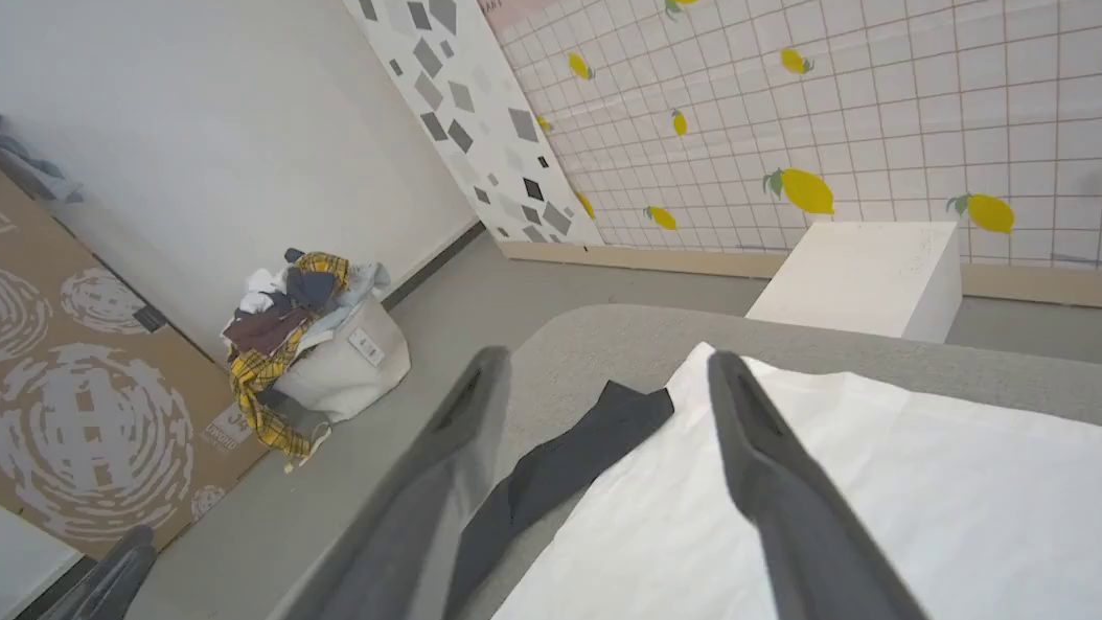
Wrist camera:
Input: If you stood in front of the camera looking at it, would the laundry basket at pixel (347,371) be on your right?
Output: yes
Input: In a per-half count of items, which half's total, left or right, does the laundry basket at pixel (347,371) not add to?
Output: right
